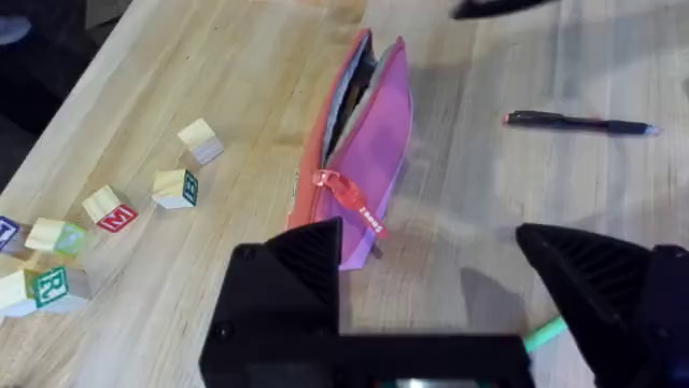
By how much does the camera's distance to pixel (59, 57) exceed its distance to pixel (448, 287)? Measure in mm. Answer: About 1329 mm
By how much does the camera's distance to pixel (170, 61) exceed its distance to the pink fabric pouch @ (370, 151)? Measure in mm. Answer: About 153 mm
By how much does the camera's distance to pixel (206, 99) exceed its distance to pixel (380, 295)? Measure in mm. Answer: About 107 mm
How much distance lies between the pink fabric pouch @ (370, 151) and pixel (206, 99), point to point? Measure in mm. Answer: About 231 mm
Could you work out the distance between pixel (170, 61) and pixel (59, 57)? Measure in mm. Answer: About 1609 mm
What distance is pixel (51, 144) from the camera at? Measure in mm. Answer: About 446 mm
